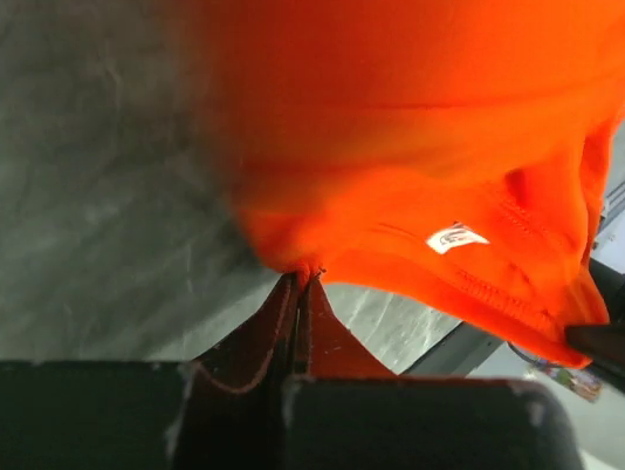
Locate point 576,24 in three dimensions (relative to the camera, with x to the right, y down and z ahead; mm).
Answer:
(107, -85, 181)

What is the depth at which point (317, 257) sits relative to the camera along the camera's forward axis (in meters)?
0.156

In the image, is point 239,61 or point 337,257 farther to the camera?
point 337,257

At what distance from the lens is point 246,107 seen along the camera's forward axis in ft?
0.371

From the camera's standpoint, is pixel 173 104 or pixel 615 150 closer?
pixel 173 104

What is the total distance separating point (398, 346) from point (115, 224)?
0.217m

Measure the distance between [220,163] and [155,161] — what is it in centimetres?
1.8

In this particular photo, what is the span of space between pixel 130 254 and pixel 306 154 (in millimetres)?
55

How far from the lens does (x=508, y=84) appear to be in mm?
171

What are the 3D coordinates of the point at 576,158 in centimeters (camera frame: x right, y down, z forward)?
(13.5, -3.9, 23.0)

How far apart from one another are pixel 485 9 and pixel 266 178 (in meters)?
0.089

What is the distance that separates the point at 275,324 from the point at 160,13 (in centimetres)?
6.7

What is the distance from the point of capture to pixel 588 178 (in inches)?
10.18

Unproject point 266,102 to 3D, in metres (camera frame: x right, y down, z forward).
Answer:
(-0.012, -0.034, 0.116)

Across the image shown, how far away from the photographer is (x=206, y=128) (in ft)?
0.355

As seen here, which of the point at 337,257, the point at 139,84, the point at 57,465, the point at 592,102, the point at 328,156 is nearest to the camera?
the point at 57,465

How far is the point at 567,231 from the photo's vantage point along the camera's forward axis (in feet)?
0.808

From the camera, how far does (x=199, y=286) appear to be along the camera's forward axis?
13.5cm

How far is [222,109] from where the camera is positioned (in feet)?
0.357

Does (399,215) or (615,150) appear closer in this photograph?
(399,215)

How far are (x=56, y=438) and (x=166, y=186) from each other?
0.084 metres

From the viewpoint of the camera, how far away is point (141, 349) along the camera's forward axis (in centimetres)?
13.2

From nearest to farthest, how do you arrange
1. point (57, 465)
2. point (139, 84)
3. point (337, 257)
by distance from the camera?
point (57, 465) < point (139, 84) < point (337, 257)
